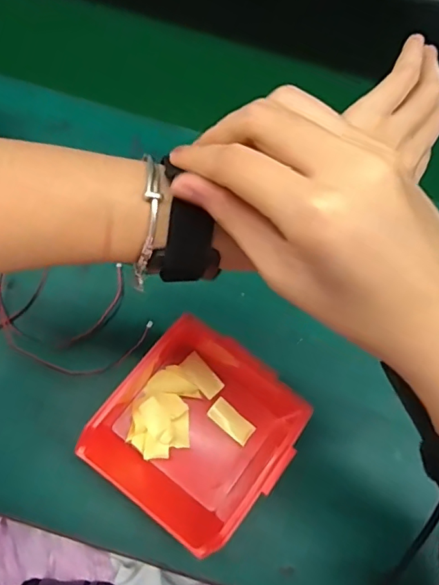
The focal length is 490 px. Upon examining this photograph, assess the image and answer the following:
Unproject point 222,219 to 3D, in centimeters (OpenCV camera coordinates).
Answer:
(0.1, -3.1, 21.6)

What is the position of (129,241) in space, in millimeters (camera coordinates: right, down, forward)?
(-42, -23, 229)

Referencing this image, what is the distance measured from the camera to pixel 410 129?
28.5 cm

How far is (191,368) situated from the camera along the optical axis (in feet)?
1.36

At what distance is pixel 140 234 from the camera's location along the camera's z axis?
228mm

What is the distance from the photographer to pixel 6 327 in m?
0.41

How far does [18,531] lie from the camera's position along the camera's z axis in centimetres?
42.9

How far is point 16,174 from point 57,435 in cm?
27.2

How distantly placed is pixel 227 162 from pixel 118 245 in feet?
0.22

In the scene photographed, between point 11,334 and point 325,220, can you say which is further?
point 11,334

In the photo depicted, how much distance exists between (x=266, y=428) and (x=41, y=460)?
7.56 inches

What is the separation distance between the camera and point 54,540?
426 millimetres

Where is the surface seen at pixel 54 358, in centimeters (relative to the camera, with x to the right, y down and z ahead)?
(-14.5, 5.8, 42.0)

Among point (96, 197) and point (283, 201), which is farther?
point (96, 197)

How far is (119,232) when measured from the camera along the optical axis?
0.739 ft

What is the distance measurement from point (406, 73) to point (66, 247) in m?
0.20

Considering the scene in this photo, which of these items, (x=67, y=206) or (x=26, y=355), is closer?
(x=67, y=206)

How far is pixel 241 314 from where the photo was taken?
45.4 cm

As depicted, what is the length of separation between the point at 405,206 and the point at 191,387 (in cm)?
26.6

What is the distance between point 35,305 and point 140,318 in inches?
3.78

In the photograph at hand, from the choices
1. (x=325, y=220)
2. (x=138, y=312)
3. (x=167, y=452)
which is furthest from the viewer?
(x=138, y=312)

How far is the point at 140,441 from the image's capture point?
39.2 centimetres

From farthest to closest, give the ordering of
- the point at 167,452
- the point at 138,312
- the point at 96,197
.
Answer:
the point at 138,312 → the point at 167,452 → the point at 96,197
